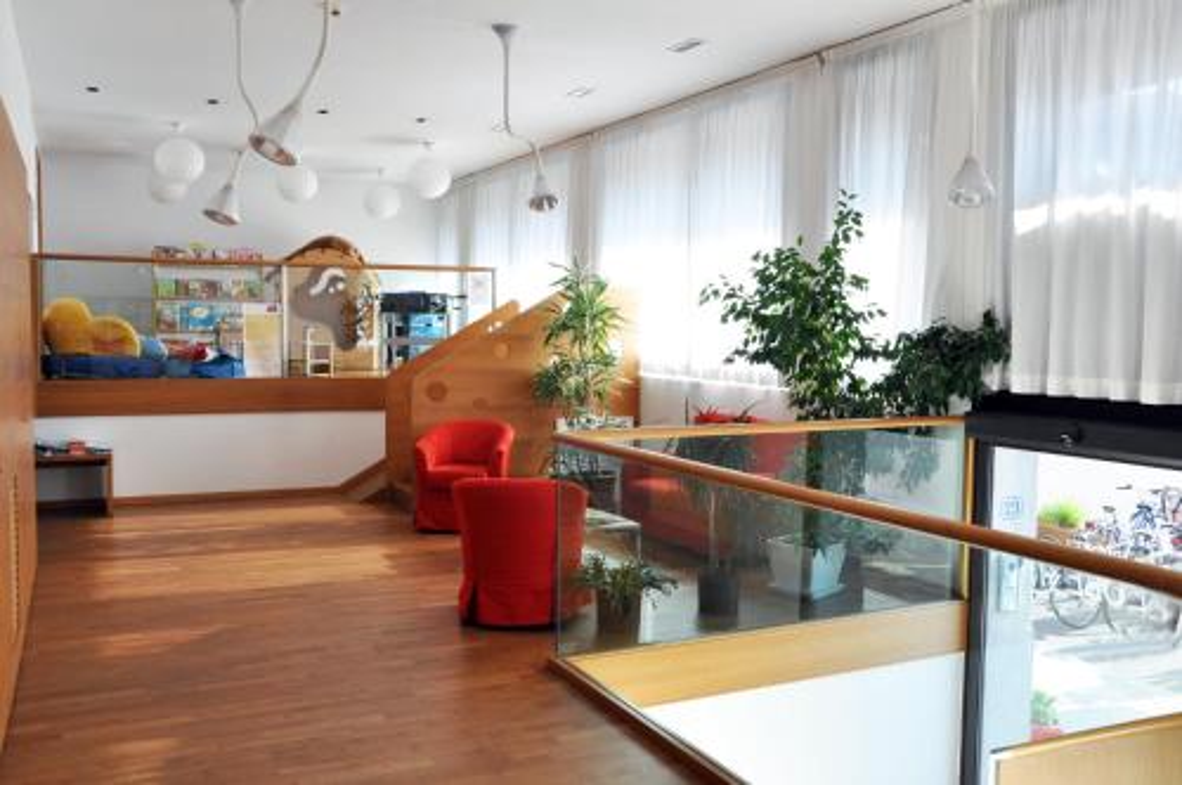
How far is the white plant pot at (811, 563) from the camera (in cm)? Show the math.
Edges: (767, 555), (846, 555)
True size ~ 35.2 cm
Apparent size = 846 - 767 = 79 px
Focal length ~ 1080 px
Distance from the camera = focal length * true size / apparent size = 1080 * 35.2 / 79 = 481.2 cm
